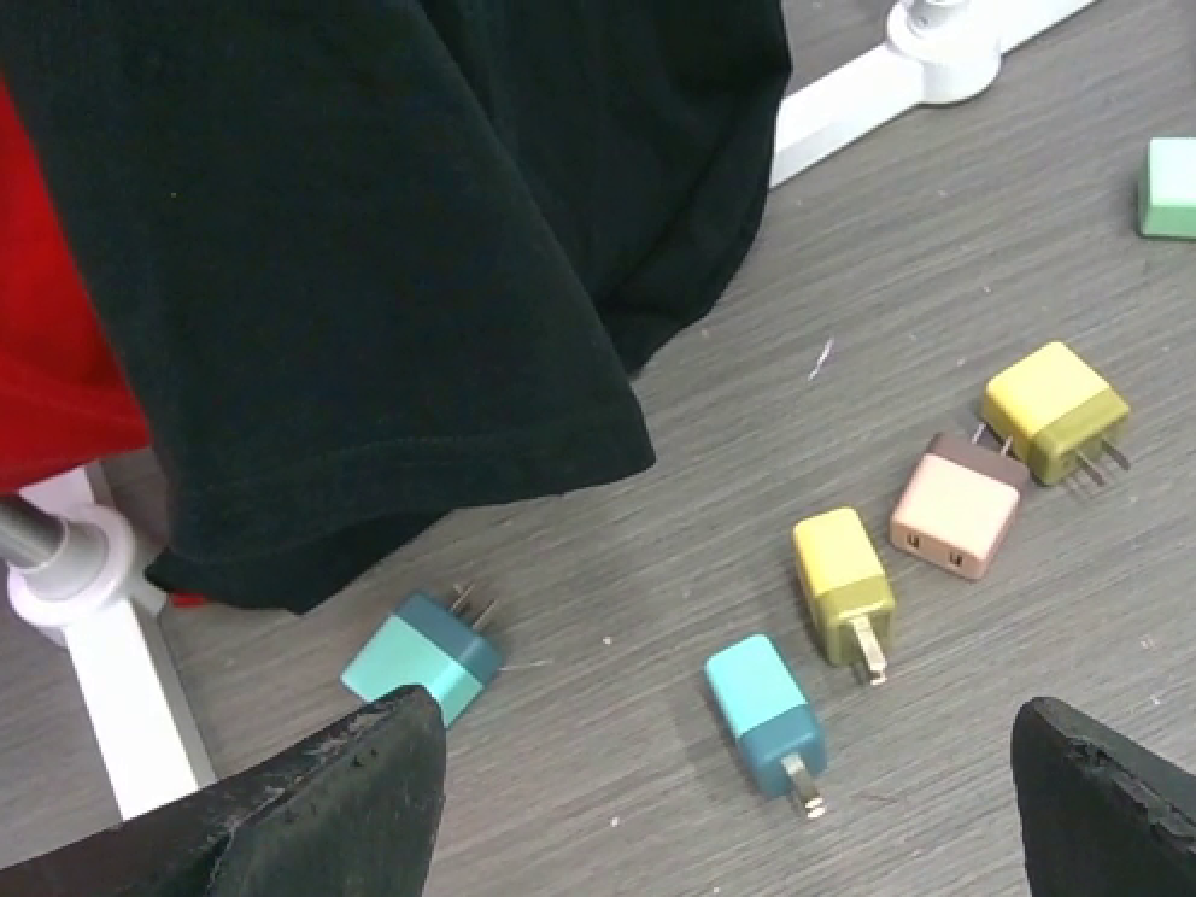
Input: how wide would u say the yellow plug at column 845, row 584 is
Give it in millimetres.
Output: Roughly 28 mm
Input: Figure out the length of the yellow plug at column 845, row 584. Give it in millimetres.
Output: Roughly 65 mm
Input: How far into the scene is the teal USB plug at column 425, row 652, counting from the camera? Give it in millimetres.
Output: Roughly 393 mm
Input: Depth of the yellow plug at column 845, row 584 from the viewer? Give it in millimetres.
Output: Roughly 371 mm
